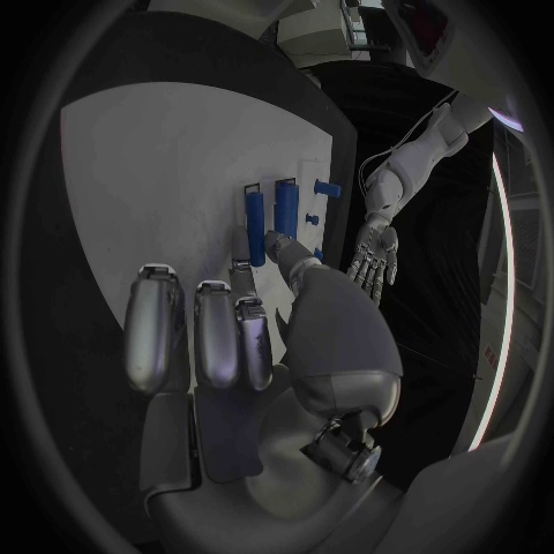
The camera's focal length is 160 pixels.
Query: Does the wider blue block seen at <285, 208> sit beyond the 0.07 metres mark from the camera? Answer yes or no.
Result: Yes
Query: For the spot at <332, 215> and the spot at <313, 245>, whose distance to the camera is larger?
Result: The spot at <332, 215>
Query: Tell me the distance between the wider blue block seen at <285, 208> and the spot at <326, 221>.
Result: 0.244 metres
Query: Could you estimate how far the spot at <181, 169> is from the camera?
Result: 0.084 metres
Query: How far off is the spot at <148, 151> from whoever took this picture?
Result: 0.063 metres
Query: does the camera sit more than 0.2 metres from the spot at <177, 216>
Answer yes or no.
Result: No
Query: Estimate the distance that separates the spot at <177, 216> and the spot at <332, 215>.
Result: 0.401 metres
